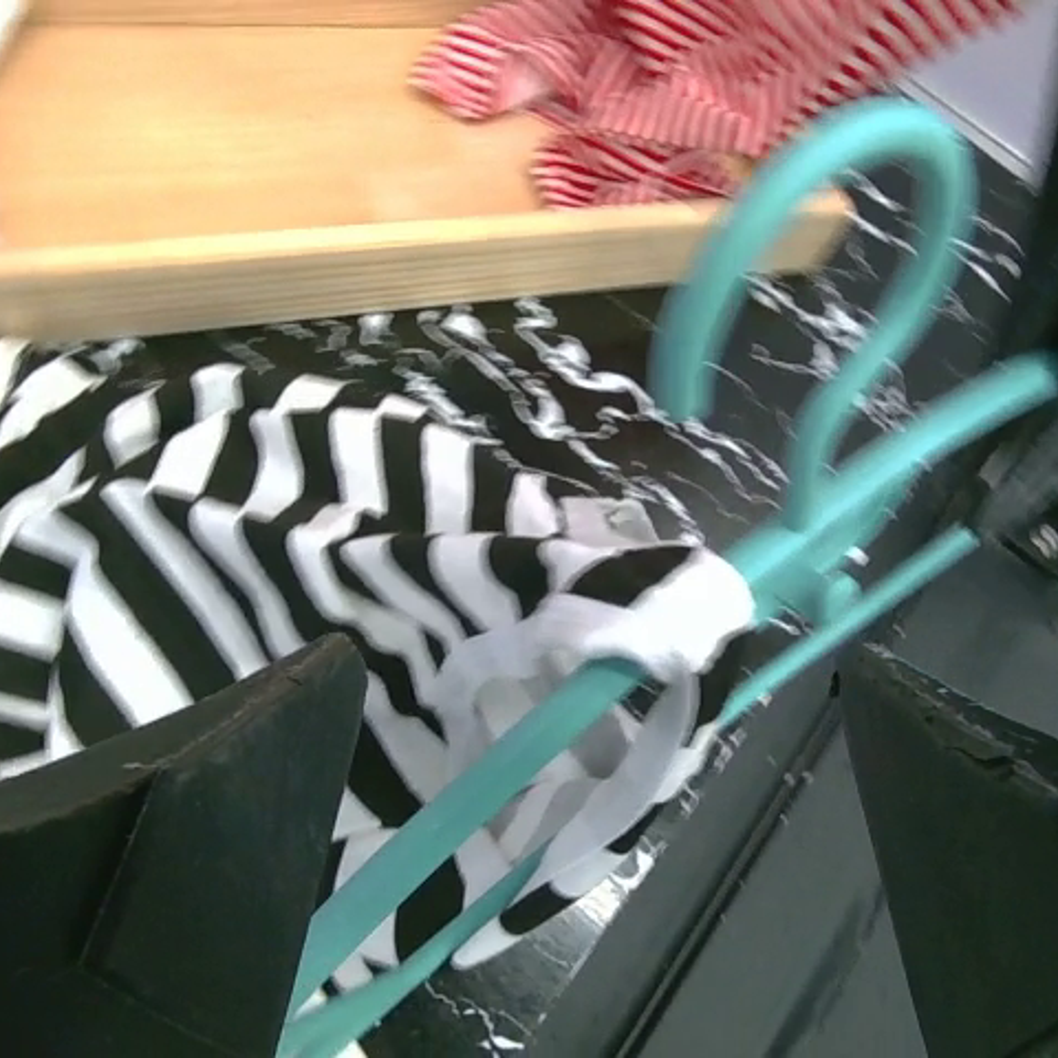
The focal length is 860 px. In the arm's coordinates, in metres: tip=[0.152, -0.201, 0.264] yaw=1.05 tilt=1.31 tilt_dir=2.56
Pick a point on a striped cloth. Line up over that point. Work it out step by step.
Striped cloth: at (657, 89)
Where the gripper would land: (589, 666)
Gap right in the image ≈ 0.063 m
Gap up in the image ≈ 0.370 m
Image right, in the arm's axes = (cos(yaw), sin(yaw)) = (cos(1.05), sin(1.05)) = (0.498, 0.867)
Image up, in the arm's axes = (-sin(yaw), cos(yaw)) = (-0.867, 0.498)
Move = gap right × image right + gap up × image up = 0.063 × (0.498, 0.867) + 0.370 × (-0.867, 0.498) = (-0.289, 0.239) m
Goal = tip + move = (0.152, -0.201) + (-0.289, 0.239) = (-0.137, 0.038) m
Distance to move = √((-0.289)² + 0.239²) = 0.375 m
Lined up already (within 0.02 m)? 0.375 ≥ 0.02, so no
